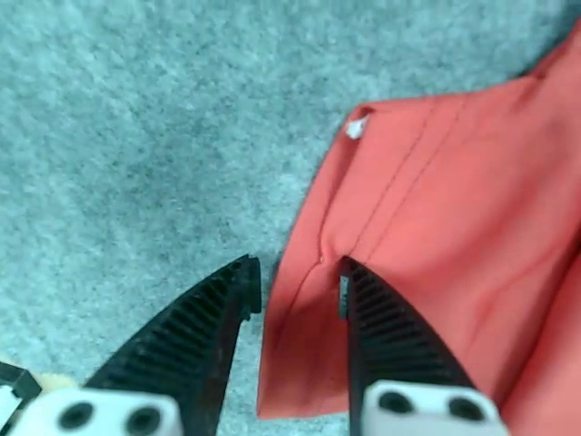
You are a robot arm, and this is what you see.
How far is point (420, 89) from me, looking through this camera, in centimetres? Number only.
9.1
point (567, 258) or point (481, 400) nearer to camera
point (481, 400)
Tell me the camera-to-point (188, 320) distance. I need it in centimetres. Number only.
9.9
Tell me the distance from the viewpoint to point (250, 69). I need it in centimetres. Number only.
9.2
